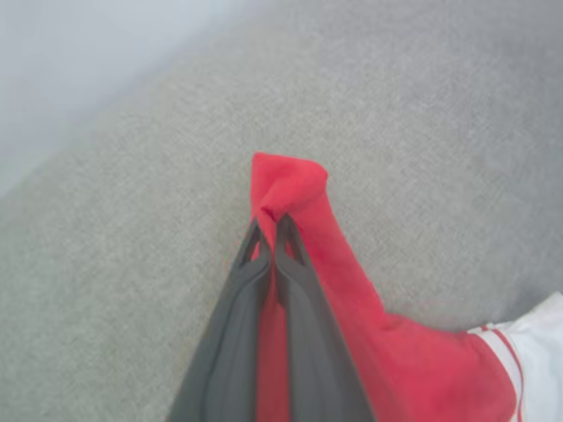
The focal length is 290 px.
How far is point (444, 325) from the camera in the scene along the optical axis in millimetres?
182

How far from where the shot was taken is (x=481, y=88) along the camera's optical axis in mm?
240

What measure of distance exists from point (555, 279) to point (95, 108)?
0.55 m

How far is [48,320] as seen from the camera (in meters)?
0.19

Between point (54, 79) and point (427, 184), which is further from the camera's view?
point (54, 79)

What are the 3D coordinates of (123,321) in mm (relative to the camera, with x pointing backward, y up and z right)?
(-186, -72, -102)

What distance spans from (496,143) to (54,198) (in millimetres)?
355

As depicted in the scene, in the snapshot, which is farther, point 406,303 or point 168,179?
point 168,179

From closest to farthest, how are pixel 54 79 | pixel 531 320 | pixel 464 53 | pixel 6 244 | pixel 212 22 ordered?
1. pixel 531 320
2. pixel 6 244
3. pixel 464 53
4. pixel 54 79
5. pixel 212 22

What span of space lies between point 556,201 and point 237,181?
24.3 cm

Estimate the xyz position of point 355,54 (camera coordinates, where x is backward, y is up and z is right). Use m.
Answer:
(-0.256, 0.143, 0.067)

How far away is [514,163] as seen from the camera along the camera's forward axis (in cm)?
21.8

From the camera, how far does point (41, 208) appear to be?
0.727 feet

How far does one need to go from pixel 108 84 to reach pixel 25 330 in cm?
34.1

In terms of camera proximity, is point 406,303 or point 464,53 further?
point 464,53

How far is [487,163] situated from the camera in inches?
8.56

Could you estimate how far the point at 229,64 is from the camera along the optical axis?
262 mm

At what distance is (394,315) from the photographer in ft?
0.59

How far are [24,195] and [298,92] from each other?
9.49 inches

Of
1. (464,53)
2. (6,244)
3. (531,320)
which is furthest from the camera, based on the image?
(464,53)

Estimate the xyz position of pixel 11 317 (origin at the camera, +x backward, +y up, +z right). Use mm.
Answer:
(-191, -73, -185)

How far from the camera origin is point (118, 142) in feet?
0.78

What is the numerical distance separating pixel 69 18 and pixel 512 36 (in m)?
0.47
